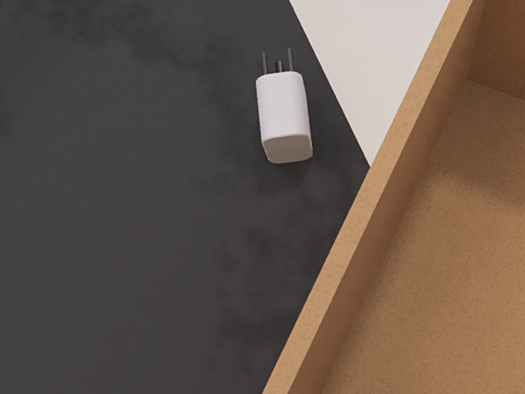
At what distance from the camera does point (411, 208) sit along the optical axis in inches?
16.40

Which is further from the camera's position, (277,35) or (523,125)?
(277,35)

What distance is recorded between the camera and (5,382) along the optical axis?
1.384 ft

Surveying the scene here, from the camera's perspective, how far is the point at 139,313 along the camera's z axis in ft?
1.39

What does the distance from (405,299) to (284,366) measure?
0.433 feet

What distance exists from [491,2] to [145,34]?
0.19 m

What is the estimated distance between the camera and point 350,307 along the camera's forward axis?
1.186ft

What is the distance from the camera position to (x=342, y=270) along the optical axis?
29.4 centimetres

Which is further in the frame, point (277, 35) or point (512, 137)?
point (277, 35)

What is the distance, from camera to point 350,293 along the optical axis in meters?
0.34

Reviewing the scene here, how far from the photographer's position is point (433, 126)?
0.37 m

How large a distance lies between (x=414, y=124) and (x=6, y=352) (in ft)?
0.79

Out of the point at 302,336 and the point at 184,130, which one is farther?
the point at 184,130

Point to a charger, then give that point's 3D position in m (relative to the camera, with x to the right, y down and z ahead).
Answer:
[283, 114], at (0.010, -0.038, 0.401)

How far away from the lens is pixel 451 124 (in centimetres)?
42.6

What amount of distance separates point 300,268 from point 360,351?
0.05 metres

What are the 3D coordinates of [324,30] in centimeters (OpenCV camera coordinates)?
(3.3, -8.7, 45.4)

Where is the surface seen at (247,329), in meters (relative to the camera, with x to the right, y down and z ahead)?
(-0.007, 0.064, 0.414)
